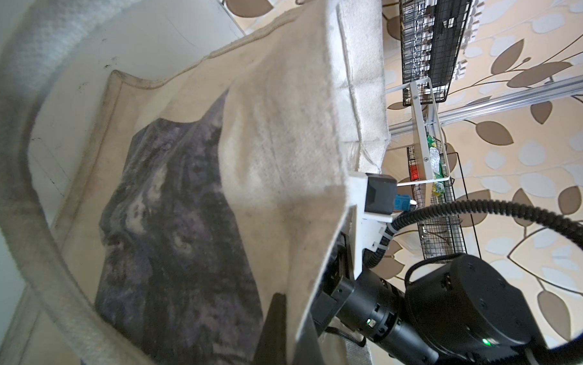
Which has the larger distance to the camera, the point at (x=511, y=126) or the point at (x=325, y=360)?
point at (x=511, y=126)
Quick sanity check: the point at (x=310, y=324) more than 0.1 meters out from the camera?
no
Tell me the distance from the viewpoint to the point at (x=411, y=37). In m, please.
0.376
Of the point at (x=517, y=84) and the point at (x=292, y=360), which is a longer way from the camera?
point at (x=517, y=84)
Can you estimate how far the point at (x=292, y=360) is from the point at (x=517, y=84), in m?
1.015
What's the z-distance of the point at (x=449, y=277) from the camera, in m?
0.185
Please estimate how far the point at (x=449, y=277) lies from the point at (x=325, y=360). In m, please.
0.156
